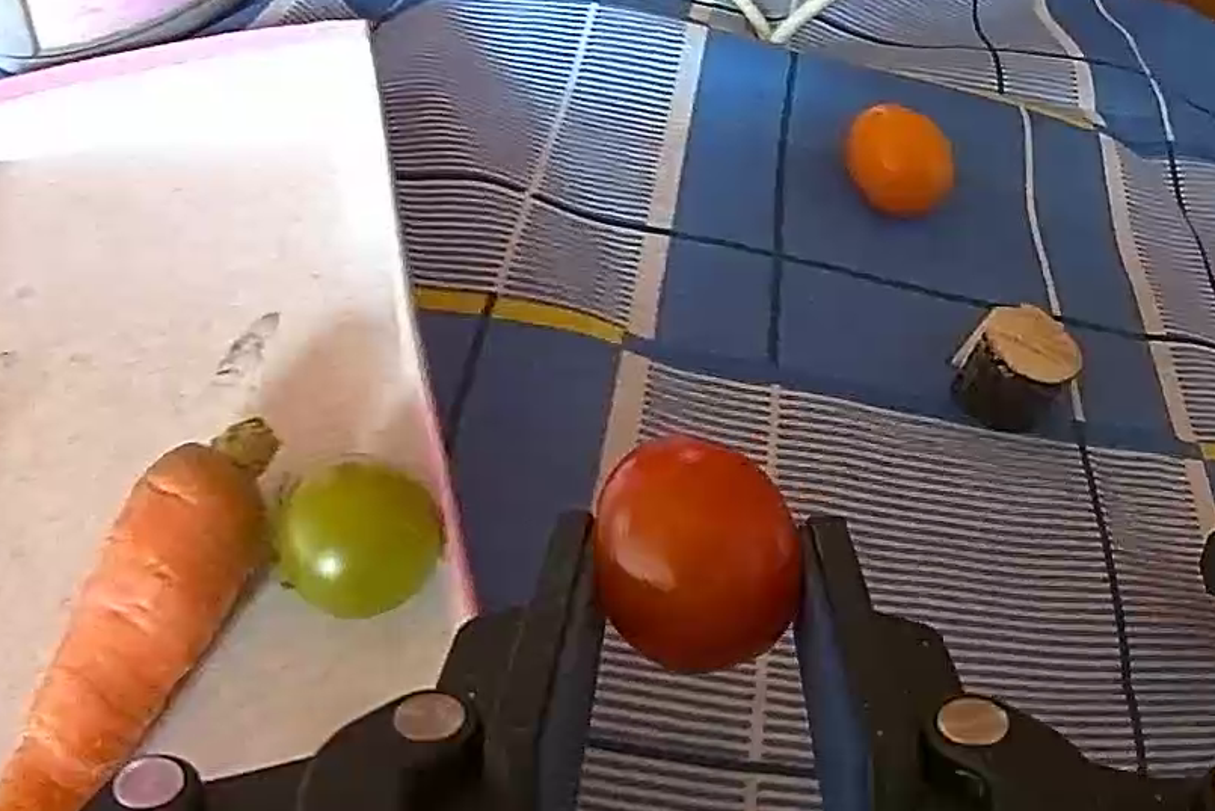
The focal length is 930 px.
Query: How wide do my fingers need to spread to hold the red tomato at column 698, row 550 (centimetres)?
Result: Just about 2.5 cm.
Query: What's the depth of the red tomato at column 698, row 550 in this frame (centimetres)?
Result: It's roughly 10.6 cm from the lens.
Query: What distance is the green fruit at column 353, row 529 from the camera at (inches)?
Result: 6.4 in, roughly.
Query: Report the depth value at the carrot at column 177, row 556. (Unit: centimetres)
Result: Its depth is about 15.3 cm.
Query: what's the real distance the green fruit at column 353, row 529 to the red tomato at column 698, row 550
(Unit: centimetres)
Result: It comes to 8.7 cm.
